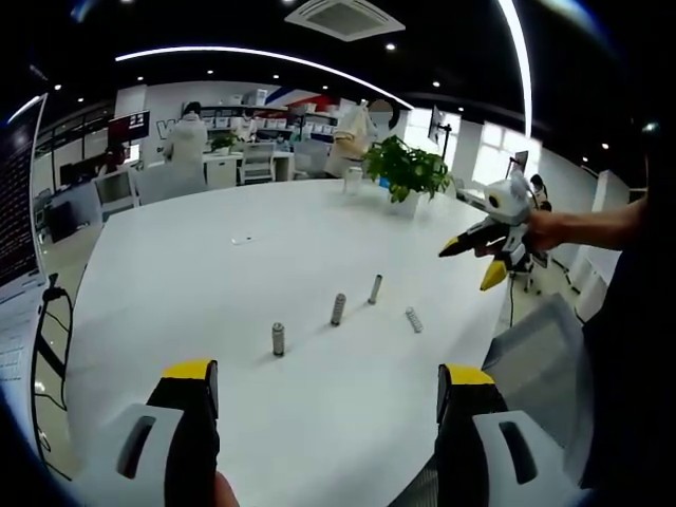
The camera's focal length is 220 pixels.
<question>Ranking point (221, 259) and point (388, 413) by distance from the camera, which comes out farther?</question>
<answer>point (221, 259)</answer>
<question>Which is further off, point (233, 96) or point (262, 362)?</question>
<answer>point (233, 96)</answer>
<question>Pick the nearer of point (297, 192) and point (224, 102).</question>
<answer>point (297, 192)</answer>
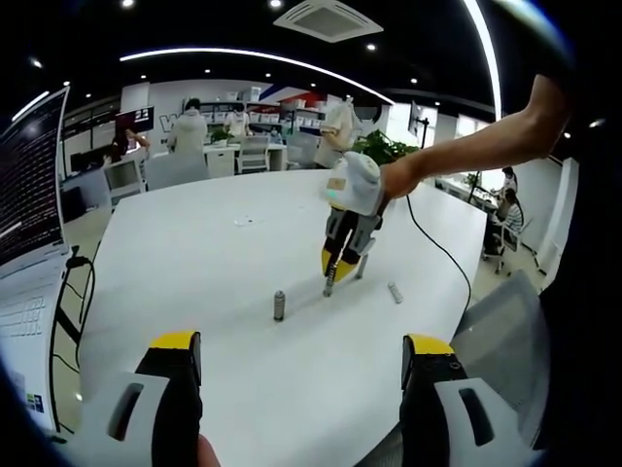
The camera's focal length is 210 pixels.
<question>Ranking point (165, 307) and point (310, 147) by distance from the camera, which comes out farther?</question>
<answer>point (310, 147)</answer>
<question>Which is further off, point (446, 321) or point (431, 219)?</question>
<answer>point (431, 219)</answer>
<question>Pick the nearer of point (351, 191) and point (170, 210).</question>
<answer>point (351, 191)</answer>
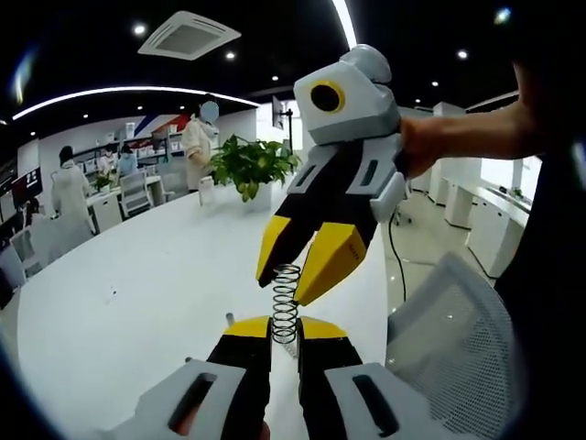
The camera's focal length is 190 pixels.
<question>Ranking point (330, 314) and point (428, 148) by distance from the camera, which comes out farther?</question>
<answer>point (330, 314)</answer>
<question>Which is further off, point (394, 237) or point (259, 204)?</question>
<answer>point (394, 237)</answer>
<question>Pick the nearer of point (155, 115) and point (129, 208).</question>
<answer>point (129, 208)</answer>
